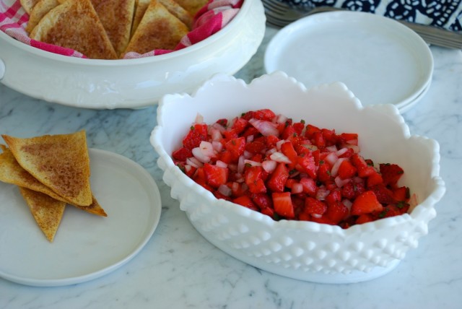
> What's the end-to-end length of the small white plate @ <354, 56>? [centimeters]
It measures roughly 16.0 centimeters.
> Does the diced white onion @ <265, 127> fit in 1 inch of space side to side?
Yes.
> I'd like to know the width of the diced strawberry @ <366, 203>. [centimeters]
1.9 centimeters
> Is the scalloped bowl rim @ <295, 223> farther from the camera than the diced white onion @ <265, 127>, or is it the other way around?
Farther: the diced white onion
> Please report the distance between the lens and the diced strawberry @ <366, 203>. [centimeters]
Roughly 57.3 centimeters from the viewpoint.
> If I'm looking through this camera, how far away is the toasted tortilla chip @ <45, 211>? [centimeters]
64.1 centimeters or so.
